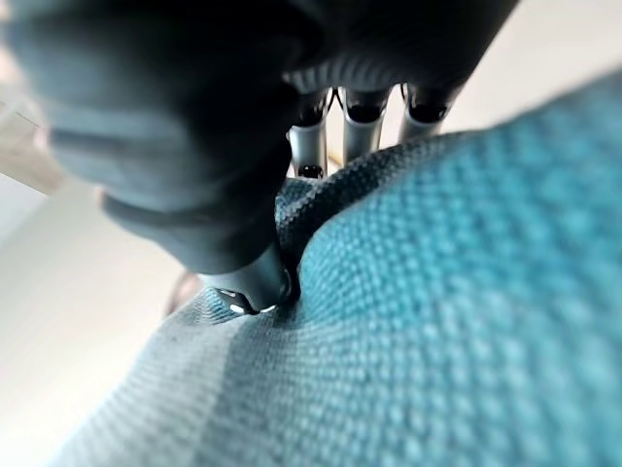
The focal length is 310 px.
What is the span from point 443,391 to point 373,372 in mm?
13

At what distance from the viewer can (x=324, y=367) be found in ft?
0.220

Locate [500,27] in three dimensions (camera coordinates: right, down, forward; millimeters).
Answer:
(44, -48, 66)

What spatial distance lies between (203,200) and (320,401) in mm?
47

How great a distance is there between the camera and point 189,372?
8.5 centimetres

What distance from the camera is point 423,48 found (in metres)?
0.066

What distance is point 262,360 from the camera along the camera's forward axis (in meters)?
0.081

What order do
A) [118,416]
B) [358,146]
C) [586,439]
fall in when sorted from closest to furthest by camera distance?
1. [586,439]
2. [118,416]
3. [358,146]

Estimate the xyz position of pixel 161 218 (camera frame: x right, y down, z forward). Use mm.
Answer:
(-28, -6, 65)

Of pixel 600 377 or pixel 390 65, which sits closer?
pixel 600 377

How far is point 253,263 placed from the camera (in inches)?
3.31

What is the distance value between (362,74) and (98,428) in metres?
0.110

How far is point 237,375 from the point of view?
0.260ft

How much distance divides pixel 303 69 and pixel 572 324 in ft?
0.216

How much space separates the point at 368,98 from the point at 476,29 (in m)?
0.057

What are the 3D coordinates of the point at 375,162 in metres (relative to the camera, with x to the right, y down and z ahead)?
(0.025, -0.027, 0.097)

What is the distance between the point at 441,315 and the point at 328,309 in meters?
0.028

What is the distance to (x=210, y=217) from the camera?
6.6cm

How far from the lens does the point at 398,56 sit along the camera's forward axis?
0.068 metres

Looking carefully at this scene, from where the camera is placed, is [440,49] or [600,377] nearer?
[600,377]

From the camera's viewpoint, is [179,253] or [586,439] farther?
[179,253]

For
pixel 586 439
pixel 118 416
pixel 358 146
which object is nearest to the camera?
pixel 586 439

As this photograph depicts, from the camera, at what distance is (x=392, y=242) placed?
0.200 ft
